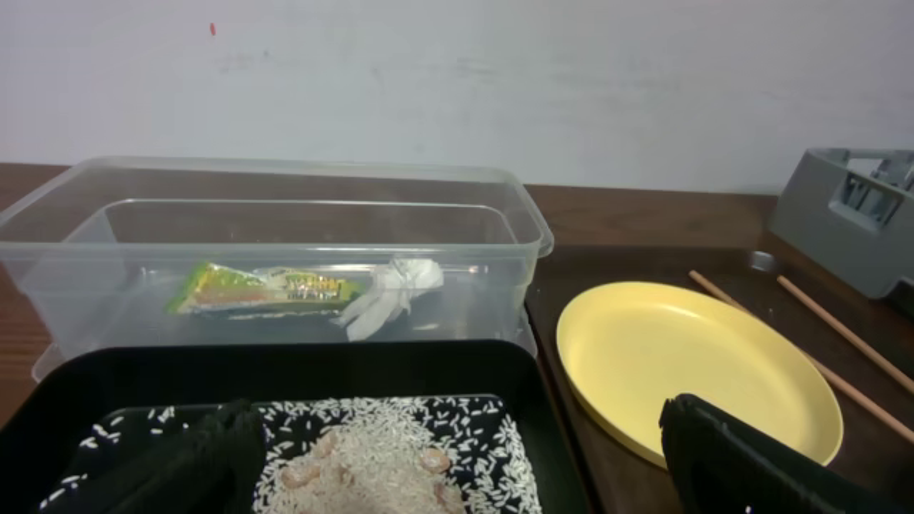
Prompt: What's the approach-axis offset to the black tray at x=116, y=379 from the fingertips? (in centimeters)
Response: 13.3 centimetres

Prompt: The distance from the gripper fingertips to the yellow plate at x=659, y=341 is what? (in centimeters)
Response: 30.9 centimetres

Prompt: So is the black tray at x=116, y=379 left of the fingers, or right of them?
Response: Left

